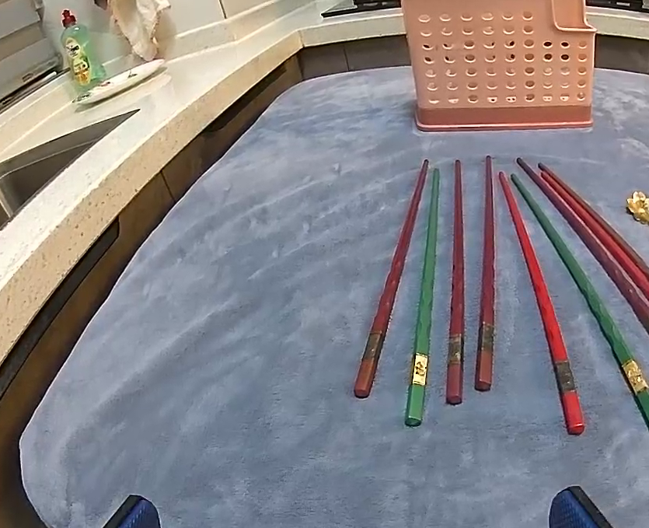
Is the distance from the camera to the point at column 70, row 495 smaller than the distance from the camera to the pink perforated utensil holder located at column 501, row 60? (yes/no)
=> Yes
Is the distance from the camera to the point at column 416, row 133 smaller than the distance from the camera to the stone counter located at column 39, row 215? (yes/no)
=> No
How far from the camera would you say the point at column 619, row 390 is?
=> 19.6 cm
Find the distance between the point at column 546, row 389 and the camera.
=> 20.8 cm
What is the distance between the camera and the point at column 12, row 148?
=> 83.0 cm
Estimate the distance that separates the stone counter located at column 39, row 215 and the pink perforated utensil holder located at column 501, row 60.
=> 45.1 cm
